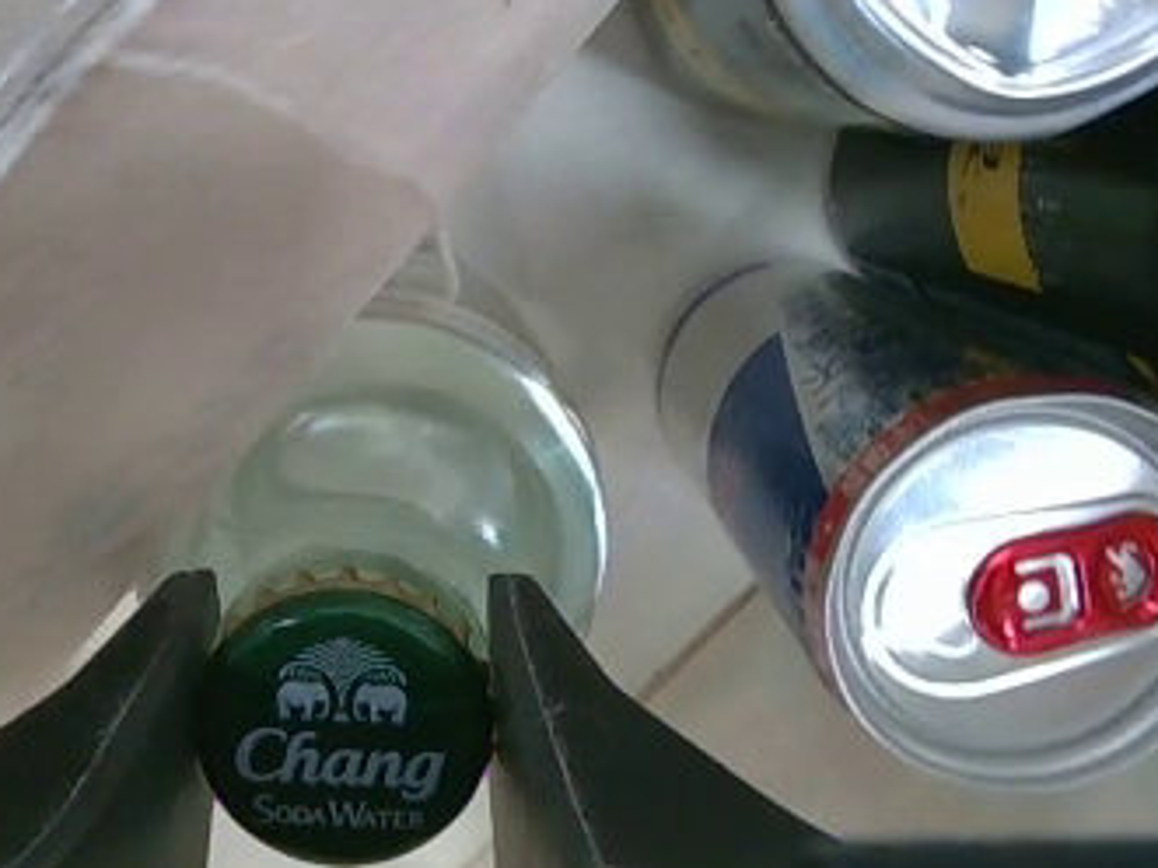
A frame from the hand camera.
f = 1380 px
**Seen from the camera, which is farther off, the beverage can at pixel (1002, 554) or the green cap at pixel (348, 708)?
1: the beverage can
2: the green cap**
1

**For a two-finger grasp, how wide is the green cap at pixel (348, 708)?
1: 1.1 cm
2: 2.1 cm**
2

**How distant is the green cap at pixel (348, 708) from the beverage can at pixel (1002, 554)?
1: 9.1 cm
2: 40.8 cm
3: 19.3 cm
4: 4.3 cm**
1

